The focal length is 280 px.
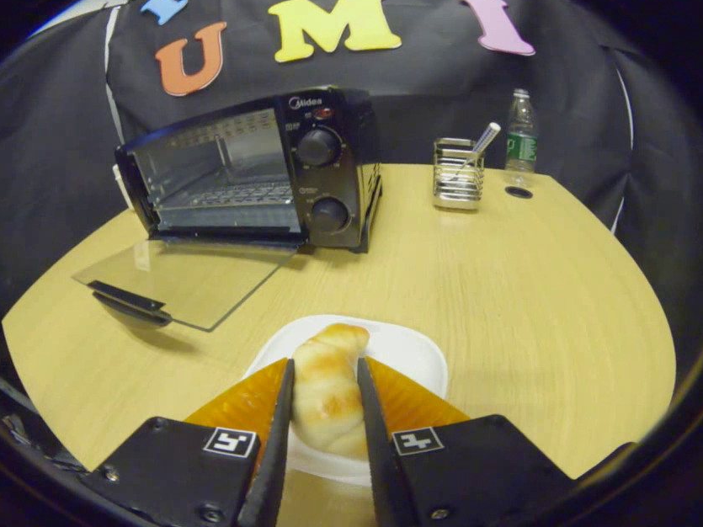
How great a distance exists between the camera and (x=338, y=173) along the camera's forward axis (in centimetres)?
24.5

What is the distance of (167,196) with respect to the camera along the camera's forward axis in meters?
0.340

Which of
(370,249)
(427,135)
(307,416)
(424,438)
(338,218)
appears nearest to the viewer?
(424,438)

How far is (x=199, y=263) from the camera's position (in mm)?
324

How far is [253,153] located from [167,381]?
424 mm

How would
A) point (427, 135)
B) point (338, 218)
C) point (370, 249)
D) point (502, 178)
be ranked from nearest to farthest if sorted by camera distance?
1. point (338, 218)
2. point (370, 249)
3. point (502, 178)
4. point (427, 135)

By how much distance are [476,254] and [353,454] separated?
10.89 inches

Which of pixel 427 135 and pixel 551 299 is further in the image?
pixel 427 135

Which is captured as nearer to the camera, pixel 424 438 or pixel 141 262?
pixel 424 438

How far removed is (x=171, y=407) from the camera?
6.02 inches

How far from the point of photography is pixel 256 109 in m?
0.206

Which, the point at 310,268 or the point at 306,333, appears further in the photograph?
the point at 310,268

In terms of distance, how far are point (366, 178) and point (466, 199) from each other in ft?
0.619

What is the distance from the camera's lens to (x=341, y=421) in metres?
0.098

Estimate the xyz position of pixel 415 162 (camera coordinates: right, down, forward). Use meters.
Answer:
(0.182, -0.311, 0.686)

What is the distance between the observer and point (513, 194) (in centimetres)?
43.3

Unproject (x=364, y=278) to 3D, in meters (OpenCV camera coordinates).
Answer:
(0.014, 0.018, 0.283)

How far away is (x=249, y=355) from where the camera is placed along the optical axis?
0.205 metres

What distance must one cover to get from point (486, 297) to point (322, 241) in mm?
190

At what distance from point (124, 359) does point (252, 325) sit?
0.510ft

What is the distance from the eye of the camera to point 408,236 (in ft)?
1.135

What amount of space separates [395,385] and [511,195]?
0.470 metres

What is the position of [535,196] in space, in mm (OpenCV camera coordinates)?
(361, -141, 421)
